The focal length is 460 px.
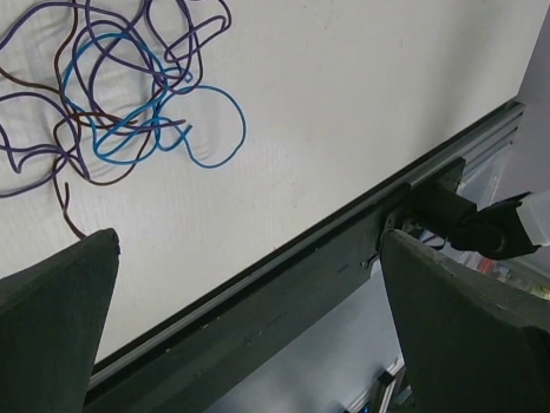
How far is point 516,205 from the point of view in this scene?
20.81 inches

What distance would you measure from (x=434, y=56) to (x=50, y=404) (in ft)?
1.61

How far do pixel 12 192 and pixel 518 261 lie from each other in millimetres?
908

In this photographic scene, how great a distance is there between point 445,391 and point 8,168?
8.72 inches

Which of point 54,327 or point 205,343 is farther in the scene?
point 205,343

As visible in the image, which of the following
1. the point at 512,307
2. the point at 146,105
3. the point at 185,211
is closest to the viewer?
the point at 512,307

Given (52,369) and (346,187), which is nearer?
(52,369)

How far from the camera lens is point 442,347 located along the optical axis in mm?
103

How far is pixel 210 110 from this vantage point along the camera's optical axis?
30.5cm

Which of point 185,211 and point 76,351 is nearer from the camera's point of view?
point 76,351

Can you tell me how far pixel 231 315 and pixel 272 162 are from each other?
0.16 meters

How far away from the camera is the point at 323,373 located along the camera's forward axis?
2.334 feet

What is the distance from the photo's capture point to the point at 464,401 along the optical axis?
0.09 metres

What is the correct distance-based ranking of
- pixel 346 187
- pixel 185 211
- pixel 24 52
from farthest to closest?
1. pixel 346 187
2. pixel 185 211
3. pixel 24 52

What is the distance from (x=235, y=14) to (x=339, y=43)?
0.12 meters

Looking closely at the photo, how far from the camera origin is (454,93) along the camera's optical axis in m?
0.57

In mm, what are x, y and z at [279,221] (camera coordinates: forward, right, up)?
(430, 3, -13)

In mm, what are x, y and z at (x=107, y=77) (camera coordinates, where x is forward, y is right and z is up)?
(242, -90, 70)

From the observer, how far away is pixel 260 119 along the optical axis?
1.131ft

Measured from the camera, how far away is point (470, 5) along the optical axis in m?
0.49

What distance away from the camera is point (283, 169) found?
397 mm

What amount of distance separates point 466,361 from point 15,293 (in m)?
0.09

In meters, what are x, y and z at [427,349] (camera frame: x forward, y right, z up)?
(0.112, 0.036, -0.034)
